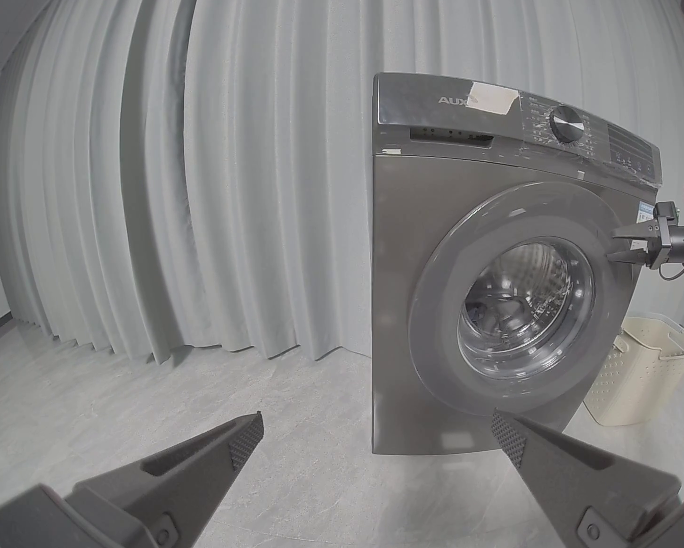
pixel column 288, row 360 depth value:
40 in
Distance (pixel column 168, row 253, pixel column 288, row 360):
26 in
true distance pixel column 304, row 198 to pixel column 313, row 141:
8 in
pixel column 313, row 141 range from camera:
30 in
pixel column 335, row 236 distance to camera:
35 in
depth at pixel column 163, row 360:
35 in
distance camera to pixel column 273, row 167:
33 in
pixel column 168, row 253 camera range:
35 in
